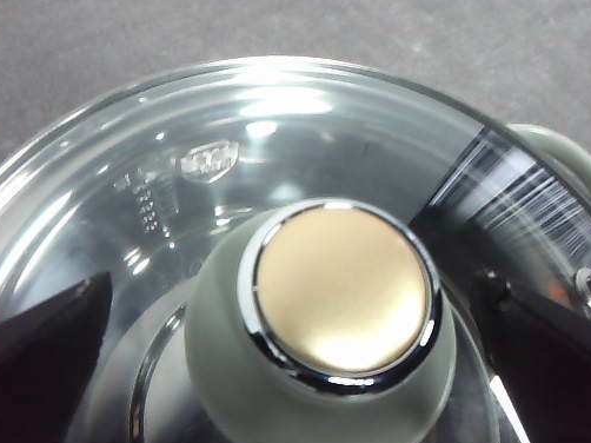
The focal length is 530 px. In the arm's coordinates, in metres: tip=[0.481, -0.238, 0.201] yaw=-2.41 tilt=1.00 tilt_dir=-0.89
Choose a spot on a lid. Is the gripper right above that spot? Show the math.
Lid: pixel (128, 190)
Spot straight below the gripper: (293, 286)
Error right in the image ~ -0.061 m
Error up in the image ~ 0.065 m
Image right, in the arm's axes = (cos(yaw), sin(yaw)) = (cos(-2.41), sin(-2.41)) = (-0.744, -0.668)
Image up, in the arm's axes = (-sin(yaw), cos(yaw)) = (0.668, -0.744)
Move = error right * image right + error up * image up = -0.061 * (-0.744, -0.668) + 0.065 * (0.668, -0.744) = (0.089, -0.008) m
Goal = tip + move = (0.481, -0.238) + (0.089, -0.008) = (0.570, -0.246) m
Distance to move = sqrt(0.089**2 + (-0.008)**2) = 0.089 m
Lined up (within 0.02 m)? 0.089 >= 0.02, so no
